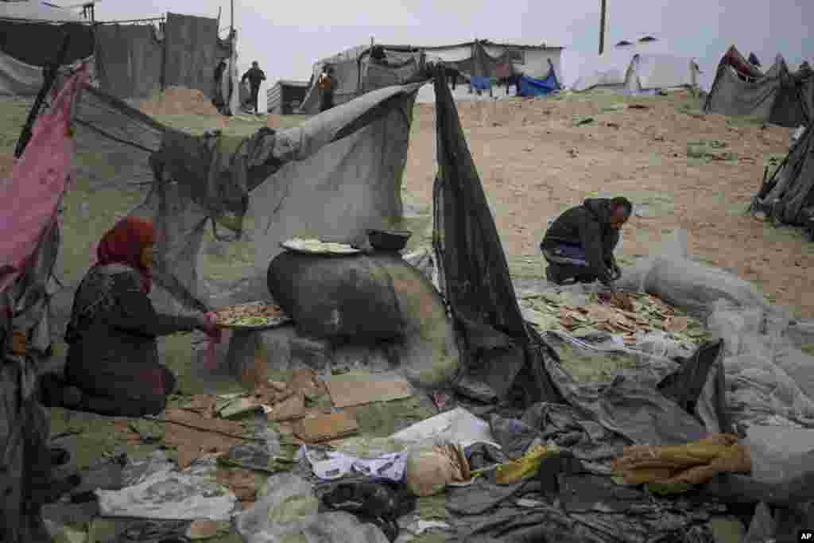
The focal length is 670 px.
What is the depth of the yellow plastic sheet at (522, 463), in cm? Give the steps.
Endpoints: (495, 482), (555, 448)
Real span ≈ 33.0 cm
Apparent span = √((555 − 495)² + (482 − 448)²) = 69 px
Depth = focal length × real span / apparent span = 670 × 33.0 / 69 = 320.4 cm
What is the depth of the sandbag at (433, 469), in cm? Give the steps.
Endpoints: (404, 471), (470, 471)
Real span ≈ 31.1 cm
Apparent span = 470 − 404 = 66 px
Depth = focal length × real span / apparent span = 670 × 31.1 / 66 = 315.7 cm
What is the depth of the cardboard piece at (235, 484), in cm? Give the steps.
Endpoints: (217, 467), (254, 497)
Real span ≈ 22.1 cm
Apparent span = √((254 − 217)² + (497 − 467)²) = 48 px
Depth = focal length × real span / apparent span = 670 × 22.1 / 48 = 308.5 cm
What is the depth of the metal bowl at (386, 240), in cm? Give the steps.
Endpoints: (366, 234), (411, 236)
Real span ≈ 29.9 cm
Apparent span = √((411 − 366)² + (236 − 234)²) = 45 px
Depth = focal length × real span / apparent span = 670 × 29.9 / 45 = 445.2 cm
